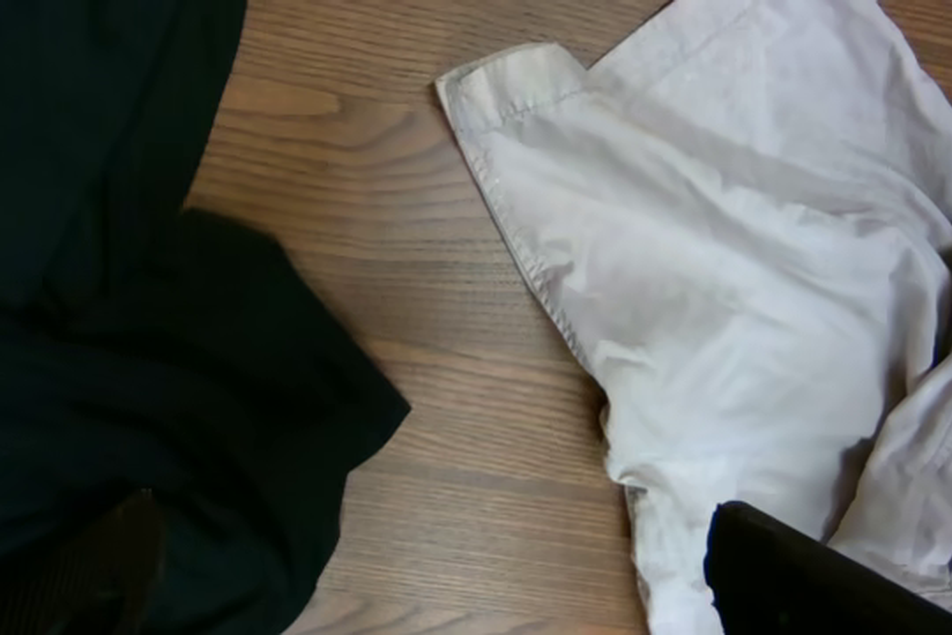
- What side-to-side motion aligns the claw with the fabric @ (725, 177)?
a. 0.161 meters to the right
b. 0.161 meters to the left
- a. 0.161 meters to the right
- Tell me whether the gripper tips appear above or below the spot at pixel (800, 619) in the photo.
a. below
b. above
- b. above
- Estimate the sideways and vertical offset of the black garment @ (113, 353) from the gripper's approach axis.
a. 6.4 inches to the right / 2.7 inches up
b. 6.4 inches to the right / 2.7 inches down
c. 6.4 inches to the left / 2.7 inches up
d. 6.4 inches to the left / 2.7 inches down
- d. 6.4 inches to the left / 2.7 inches down
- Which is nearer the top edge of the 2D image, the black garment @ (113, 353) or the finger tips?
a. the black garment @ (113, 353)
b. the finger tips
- a. the black garment @ (113, 353)
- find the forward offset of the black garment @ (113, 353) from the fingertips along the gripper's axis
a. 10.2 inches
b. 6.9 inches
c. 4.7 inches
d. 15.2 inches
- b. 6.9 inches
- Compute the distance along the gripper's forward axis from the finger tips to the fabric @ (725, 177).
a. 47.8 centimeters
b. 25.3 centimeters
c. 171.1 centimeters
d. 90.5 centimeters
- b. 25.3 centimeters
